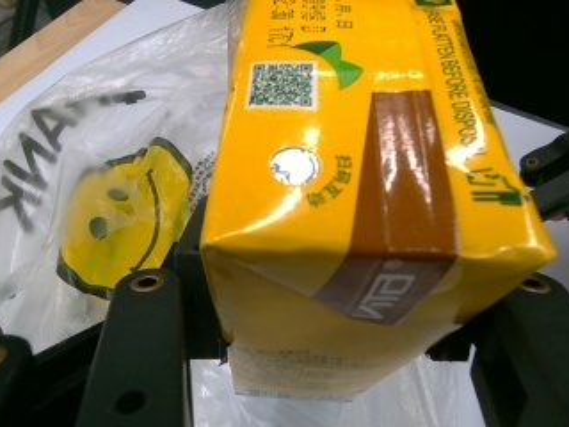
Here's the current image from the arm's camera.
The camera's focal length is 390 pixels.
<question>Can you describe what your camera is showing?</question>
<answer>A yellow printed carton with a brown strip sits between my black gripper fingers, with a clear plastic bag bearing a yellow smiley face beside it on a white surface.</answer>
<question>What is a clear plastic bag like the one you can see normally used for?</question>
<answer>Carrying things</answer>
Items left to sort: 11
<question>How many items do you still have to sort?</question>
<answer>I still have 11 items to sort.</answer>
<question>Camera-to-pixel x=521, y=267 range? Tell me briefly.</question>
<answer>Close to 5.3 centimeters.</answer>
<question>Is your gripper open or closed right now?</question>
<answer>Open, around an object</answer>
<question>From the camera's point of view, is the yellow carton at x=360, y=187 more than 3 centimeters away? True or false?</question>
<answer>true</answer>
